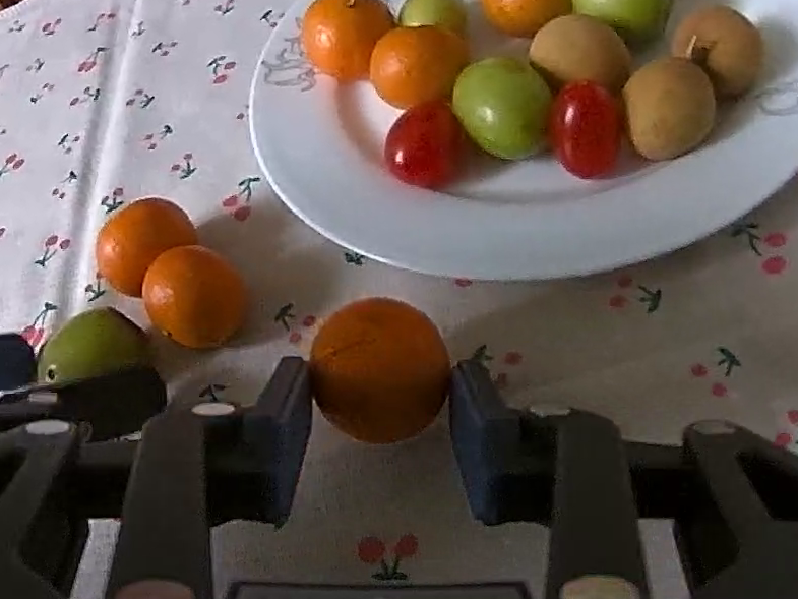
Copying the photo's arrangement of the tangerine @ (377, 366) and the kiwi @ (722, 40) onto a shelf, which side would the tangerine @ (377, 366) occupy, left or right?
(A) left
(B) right
(A)

If the camera may only move in a straight line, which of the kiwi or the tangerine @ (377, 366) is the longer trip to bump?
(A) the tangerine
(B) the kiwi
(B)

To tow the kiwi toward the nearer side edge of the picture, do you pull it right?
(A) yes
(B) no
(A)

If a vertical line swept across the image from left to right, which would it hit last: the round orange fruit @ (196, 302) or the tangerine @ (377, 366)?
(A) the round orange fruit
(B) the tangerine
(B)

If the photo were a map with north at the top, would the round orange fruit @ (196, 302) be south of the kiwi?
(A) no
(B) yes
(B)

If a robot cleared objects in order of distance from the camera, farthest first, would the tangerine @ (377, 366) be cleared before the kiwi?
(A) no
(B) yes
(A)

